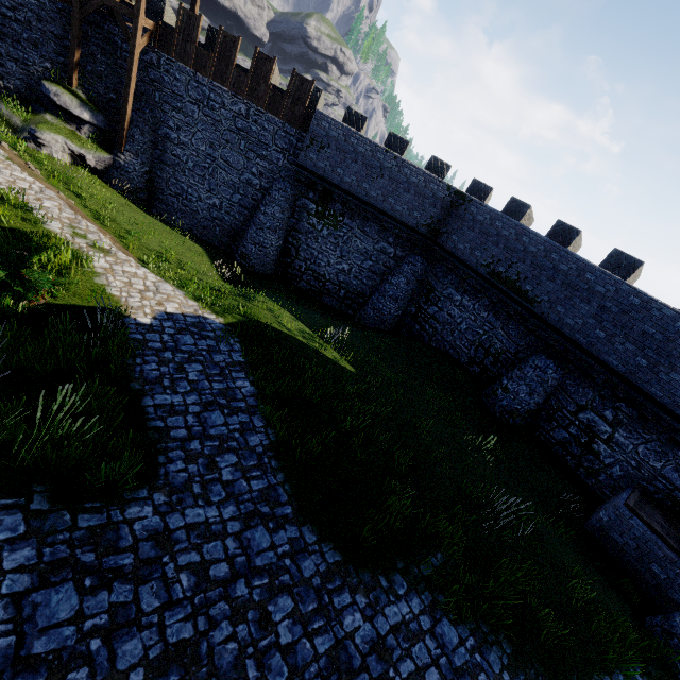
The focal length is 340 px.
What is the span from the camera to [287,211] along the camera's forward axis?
61.9 ft

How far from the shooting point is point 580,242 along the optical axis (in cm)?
1741

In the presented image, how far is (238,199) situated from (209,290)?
9.04 meters

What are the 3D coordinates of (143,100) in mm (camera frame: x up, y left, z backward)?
(12750, 10432, -18094)

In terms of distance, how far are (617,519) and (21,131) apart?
29272mm

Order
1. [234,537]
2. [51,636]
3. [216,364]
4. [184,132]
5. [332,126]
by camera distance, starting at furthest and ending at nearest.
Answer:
[184,132]
[332,126]
[216,364]
[234,537]
[51,636]

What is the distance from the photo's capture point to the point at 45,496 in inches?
187

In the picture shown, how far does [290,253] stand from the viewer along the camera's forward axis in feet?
66.7

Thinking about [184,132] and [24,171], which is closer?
[24,171]

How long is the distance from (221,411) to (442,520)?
5946mm

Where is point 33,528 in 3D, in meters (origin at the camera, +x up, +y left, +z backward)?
(-2.42, 3.94, -4.37)

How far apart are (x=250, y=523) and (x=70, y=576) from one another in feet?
8.62

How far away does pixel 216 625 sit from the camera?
4.73m

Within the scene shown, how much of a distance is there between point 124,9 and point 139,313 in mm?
16235

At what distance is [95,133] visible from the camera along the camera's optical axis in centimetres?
1792

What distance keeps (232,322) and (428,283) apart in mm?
11638

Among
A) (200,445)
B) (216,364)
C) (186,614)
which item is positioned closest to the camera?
(186,614)

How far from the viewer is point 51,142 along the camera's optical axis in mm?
16703

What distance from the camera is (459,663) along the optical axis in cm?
596

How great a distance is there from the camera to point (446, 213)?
56.9 ft

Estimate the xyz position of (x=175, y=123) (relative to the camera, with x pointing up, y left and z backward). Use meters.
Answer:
(11.65, 8.84, -18.31)

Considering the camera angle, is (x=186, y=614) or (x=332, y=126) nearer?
(x=186, y=614)

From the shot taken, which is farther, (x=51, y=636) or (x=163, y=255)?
(x=163, y=255)
